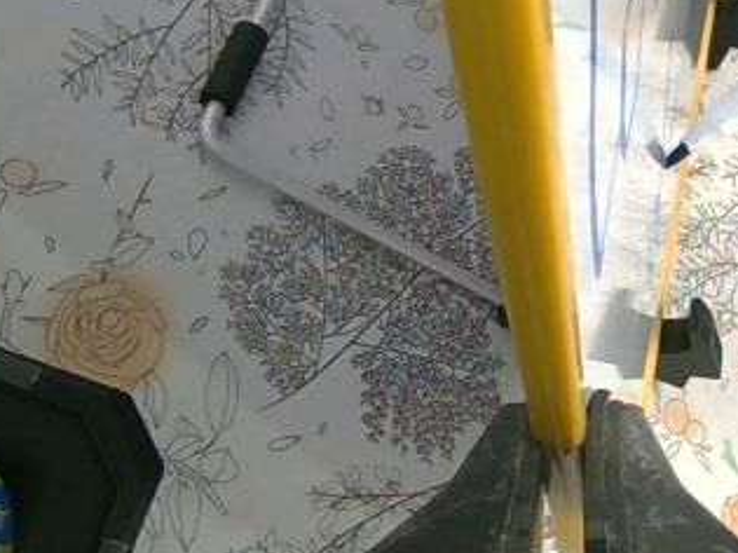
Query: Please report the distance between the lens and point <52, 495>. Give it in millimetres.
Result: around 199 mm
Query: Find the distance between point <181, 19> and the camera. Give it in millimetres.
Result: around 297 mm
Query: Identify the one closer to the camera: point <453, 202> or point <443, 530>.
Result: point <443, 530>
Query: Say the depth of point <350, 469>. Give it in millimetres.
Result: around 278 mm
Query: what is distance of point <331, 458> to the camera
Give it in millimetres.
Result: around 276 mm
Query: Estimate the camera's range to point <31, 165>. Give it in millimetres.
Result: around 268 mm
